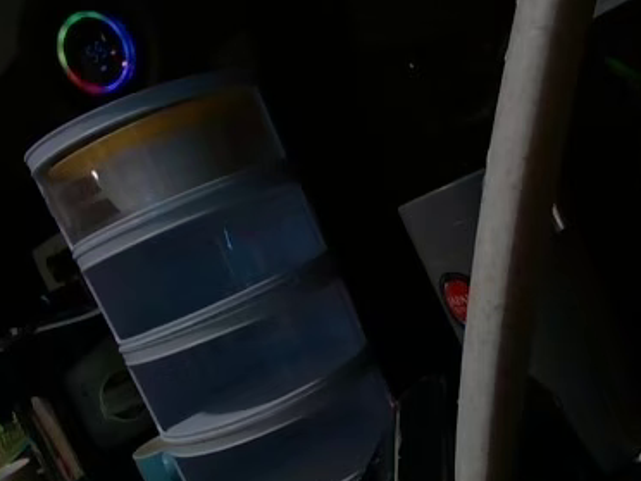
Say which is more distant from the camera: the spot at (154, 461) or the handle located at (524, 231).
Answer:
The spot at (154, 461).
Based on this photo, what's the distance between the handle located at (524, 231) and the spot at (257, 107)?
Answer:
About 64.2 centimeters.
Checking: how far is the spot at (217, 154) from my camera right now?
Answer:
About 66.6 centimeters.
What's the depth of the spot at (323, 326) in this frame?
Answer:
About 68.1 centimeters.
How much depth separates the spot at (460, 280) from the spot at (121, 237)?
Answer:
About 16.9 centimeters.
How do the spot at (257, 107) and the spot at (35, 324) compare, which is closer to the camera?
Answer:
The spot at (257, 107).
